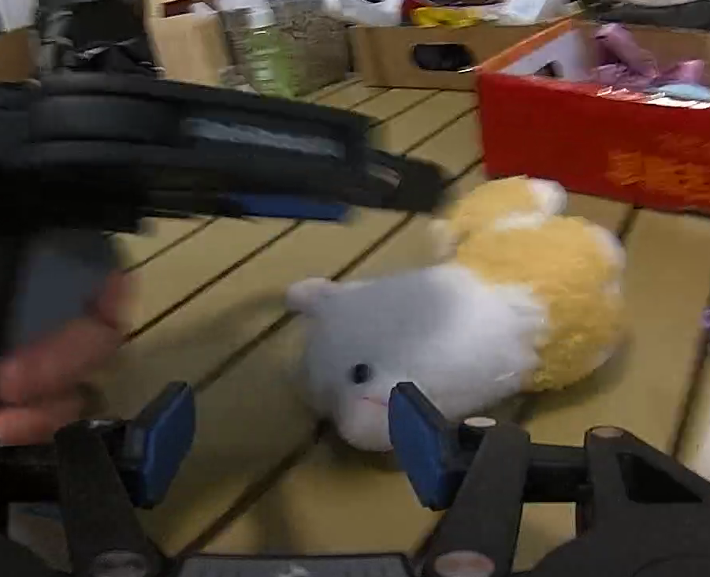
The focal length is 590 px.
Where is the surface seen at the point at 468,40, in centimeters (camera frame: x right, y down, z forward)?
(11.2, -23.4, 51.9)

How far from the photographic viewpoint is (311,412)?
0.218 metres

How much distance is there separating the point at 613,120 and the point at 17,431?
0.309 m

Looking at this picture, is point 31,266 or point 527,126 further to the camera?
point 527,126

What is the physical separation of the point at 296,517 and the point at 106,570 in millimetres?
131

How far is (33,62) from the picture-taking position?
4.904ft

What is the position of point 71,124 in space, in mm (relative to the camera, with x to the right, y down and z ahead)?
(-54, -31, 99)

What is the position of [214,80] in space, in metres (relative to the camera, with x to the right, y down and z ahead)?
(-0.153, -0.230, 0.608)

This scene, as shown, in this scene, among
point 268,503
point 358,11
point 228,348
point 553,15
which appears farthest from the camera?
point 358,11

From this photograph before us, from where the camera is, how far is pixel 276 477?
19.6 centimetres

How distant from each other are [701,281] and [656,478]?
8.37 inches

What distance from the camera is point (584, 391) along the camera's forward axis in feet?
0.681

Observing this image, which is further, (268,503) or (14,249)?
(268,503)

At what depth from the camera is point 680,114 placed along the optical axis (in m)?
0.266

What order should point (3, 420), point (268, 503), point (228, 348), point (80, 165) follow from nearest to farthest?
point (80, 165), point (3, 420), point (268, 503), point (228, 348)

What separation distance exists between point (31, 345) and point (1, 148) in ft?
0.171

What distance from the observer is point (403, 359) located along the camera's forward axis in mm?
179

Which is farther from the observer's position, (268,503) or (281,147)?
(268,503)

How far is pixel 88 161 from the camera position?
101mm

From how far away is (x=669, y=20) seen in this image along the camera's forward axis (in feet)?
1.565

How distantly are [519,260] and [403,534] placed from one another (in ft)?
0.316

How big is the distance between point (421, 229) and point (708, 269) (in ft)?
0.524

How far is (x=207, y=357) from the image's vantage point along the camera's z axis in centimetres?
25.5
